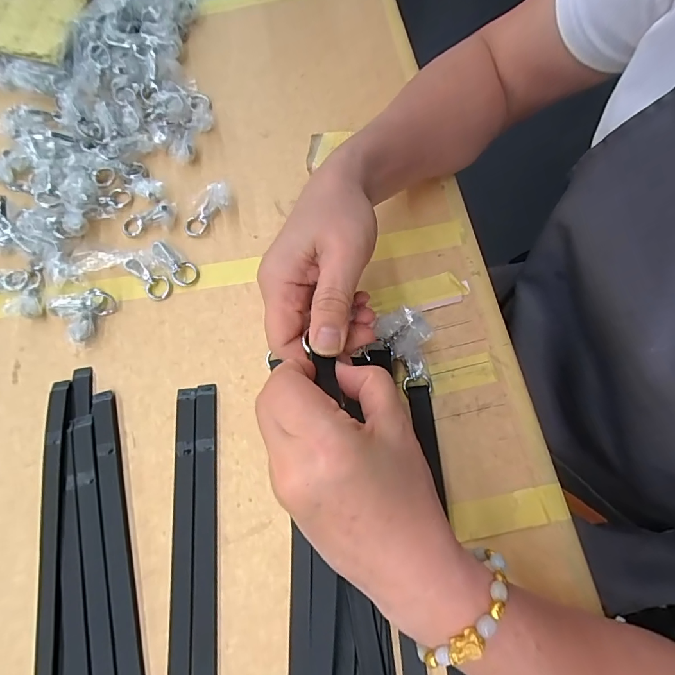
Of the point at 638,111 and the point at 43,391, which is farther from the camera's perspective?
the point at 43,391

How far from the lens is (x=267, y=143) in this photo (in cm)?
41.1

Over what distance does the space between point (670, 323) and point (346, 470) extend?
7.89 inches

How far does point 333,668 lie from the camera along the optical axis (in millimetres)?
267

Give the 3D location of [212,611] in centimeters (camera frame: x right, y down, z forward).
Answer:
(-8.8, 19.2, 28.9)

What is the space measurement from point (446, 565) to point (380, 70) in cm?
45.1

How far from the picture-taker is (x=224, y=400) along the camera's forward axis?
1.090 feet

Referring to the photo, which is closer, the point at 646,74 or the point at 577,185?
the point at 646,74

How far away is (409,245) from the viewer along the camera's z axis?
0.36 meters

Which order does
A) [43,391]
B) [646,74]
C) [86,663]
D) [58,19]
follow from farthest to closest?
[58,19]
[43,391]
[86,663]
[646,74]

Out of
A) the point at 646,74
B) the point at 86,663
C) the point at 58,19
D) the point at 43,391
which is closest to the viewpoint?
the point at 646,74

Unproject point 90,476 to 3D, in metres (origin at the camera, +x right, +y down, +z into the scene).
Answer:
(-0.188, 0.106, 0.313)

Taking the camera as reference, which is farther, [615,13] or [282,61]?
[282,61]

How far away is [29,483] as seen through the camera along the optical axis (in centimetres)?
32.1

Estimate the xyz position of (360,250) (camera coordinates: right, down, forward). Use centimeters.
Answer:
(1.3, -5.0, 23.9)

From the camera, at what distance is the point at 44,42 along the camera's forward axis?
41.1cm

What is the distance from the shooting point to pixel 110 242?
38.2 cm

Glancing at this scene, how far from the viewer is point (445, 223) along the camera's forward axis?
363 millimetres

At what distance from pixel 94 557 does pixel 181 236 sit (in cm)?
26.8

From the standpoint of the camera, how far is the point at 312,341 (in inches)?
9.38

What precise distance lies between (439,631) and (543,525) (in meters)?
0.14

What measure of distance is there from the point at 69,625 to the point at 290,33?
1.880 feet
